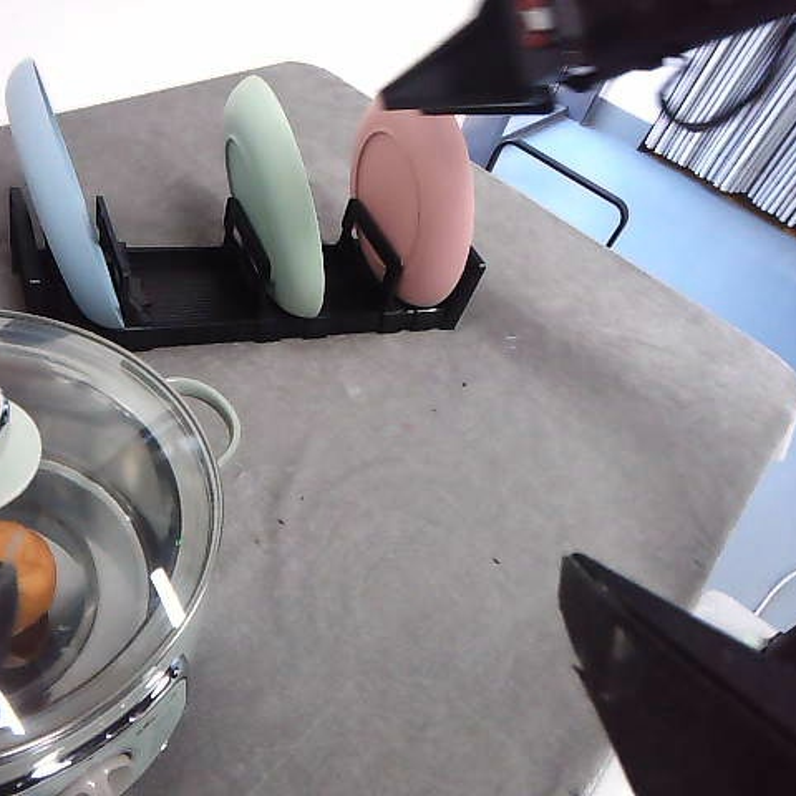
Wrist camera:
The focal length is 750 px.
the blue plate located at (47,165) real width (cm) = 3.1
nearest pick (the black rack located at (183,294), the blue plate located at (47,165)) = blue plate
